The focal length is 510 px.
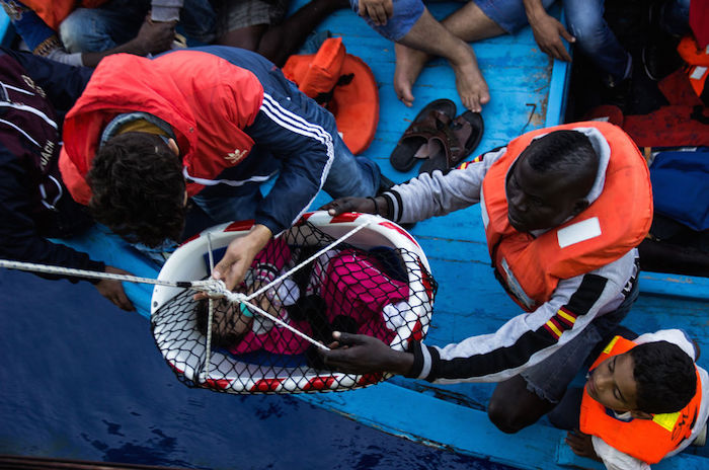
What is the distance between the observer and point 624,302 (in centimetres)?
150

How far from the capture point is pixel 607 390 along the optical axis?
1.39m

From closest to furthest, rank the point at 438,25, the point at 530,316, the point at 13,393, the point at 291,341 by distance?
the point at 530,316, the point at 291,341, the point at 13,393, the point at 438,25

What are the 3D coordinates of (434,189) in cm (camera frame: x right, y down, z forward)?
(25, -14, 160)

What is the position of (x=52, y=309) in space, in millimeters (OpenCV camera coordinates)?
(-1191, 293, 1998)

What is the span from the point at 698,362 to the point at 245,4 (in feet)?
7.96

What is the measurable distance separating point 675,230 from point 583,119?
2.52 feet

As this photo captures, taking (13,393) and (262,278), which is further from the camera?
(13,393)

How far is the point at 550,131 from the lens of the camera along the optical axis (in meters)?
1.35

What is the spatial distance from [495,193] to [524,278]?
24 cm

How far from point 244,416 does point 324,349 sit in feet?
2.35

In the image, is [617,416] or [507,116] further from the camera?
[507,116]

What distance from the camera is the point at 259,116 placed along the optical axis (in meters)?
1.35

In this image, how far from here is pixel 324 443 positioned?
171 centimetres

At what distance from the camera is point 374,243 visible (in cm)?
161

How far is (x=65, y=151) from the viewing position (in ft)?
3.90

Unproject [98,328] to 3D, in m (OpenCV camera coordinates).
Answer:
(-0.99, 0.36, 1.97)

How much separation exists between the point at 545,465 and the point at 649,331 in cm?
61

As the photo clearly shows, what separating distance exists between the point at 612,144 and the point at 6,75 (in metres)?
1.72

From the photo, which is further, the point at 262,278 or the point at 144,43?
the point at 144,43

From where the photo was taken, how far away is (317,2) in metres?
2.54

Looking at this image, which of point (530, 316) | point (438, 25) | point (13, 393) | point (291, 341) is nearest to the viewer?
point (530, 316)

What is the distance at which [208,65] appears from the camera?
127 cm
